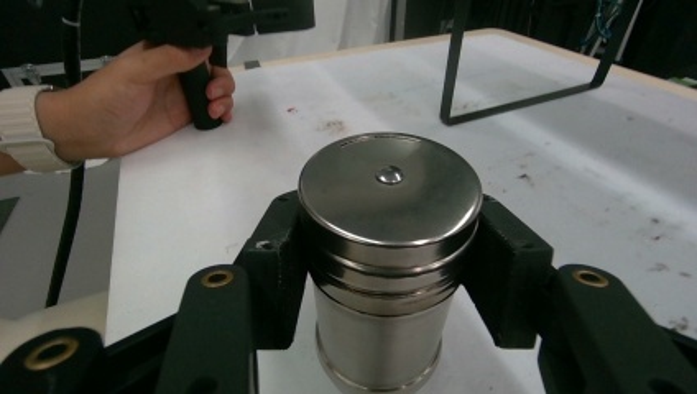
Along the viewing direction, how far away is point x=561, y=166?
A) 424 mm
B) 699 mm
C) 257 mm
C
So how far away from us is the weight at x=388, y=247 in this picture?
A) 210 mm
B) 62 mm
C) 115 mm
D) 34 mm
B
What's the camera-distance offset of point x=438, y=33 beyond point x=260, y=41?
A) 1079 mm
B) 1830 mm
C) 636 mm
D) 375 mm
D
depth check: point x=191, y=123 beyond point x=622, y=266?
A) No
B) Yes
B
Estimate depth: point x=612, y=127.
A) 143 mm
B) 303 mm
B
Report the depth value at point x=360, y=100.
A) 352 mm
B) 244 mm
C) 508 mm
D) 734 mm
A
how far is point x=612, y=127 from the weight at x=388, y=247 in real life
A) 1223 mm
B) 332 mm
C) 637 mm
D) 173 mm
B
how far is it point x=622, y=266 to point x=360, y=100
A) 37 mm
B) 132 mm
C) 249 mm
D) 70 mm
C
